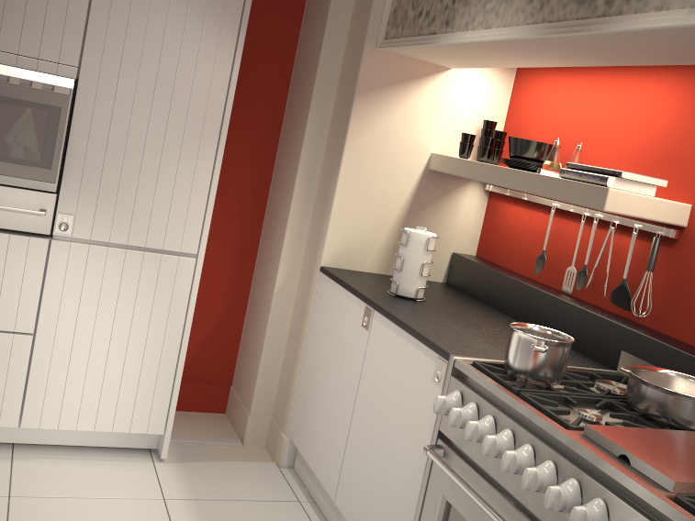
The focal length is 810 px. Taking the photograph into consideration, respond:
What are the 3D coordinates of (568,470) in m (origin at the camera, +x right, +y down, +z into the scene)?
(0.55, 0.52, 2.06)

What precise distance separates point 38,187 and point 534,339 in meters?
2.12

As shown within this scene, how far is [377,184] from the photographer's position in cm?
393

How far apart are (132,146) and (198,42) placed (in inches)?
20.7

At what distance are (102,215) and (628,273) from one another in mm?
2173

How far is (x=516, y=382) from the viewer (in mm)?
2563

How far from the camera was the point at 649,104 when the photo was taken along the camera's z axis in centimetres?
314

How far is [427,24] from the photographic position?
333 cm

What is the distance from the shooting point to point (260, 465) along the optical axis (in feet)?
13.2

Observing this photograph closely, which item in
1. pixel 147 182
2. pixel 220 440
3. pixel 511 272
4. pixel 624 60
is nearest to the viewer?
pixel 624 60

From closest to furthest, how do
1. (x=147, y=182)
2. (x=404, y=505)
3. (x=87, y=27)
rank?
(x=404, y=505)
(x=87, y=27)
(x=147, y=182)

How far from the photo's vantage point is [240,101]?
4.31 meters

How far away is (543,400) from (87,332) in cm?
209

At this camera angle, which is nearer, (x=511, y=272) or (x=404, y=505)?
(x=404, y=505)

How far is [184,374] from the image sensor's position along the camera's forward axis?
453cm

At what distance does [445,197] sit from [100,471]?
205cm

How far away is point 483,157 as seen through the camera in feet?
12.3

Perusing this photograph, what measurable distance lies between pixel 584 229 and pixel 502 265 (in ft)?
2.01

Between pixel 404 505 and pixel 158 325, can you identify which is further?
pixel 158 325

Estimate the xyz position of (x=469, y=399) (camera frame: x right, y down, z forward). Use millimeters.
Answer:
(376, 427, 2523)

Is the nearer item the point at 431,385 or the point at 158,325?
the point at 431,385

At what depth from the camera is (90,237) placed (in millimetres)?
3483

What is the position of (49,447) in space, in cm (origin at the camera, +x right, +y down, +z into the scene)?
(-135, 84, 375)
